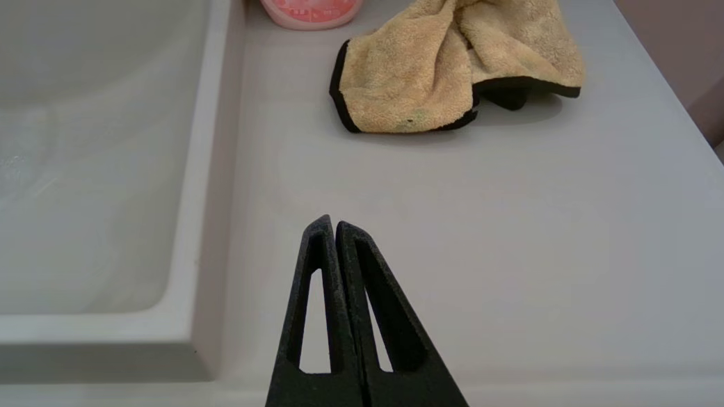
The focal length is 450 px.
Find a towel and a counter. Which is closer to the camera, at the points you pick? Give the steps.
Towel: at (451, 69), depth ~ 31.9 cm
Counter: at (484, 243), depth ~ 28.0 cm
Comparison: 28.0 < 31.9
Closer to the camera: counter
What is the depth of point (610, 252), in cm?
27.4
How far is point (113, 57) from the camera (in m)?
0.40
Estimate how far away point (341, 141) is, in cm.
33.0
